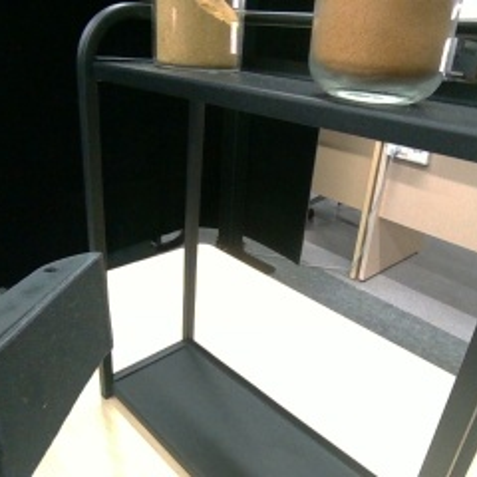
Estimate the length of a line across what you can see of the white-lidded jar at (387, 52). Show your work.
True size: about 4.7 cm
Endpoints: (311, 52), (446, 52)
Apparent size = 446 - 311 = 135 px
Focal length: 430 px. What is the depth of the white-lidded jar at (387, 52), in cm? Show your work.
Distance = focal length * true size / apparent size = 430 * 4.7 / 135 = 15.0 cm
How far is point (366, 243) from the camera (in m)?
1.738
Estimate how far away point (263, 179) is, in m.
1.521
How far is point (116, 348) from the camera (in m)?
0.428
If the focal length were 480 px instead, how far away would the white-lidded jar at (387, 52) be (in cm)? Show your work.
Distance = focal length * true size / apparent size = 480 * 4.7 / 135 = 16.7 cm
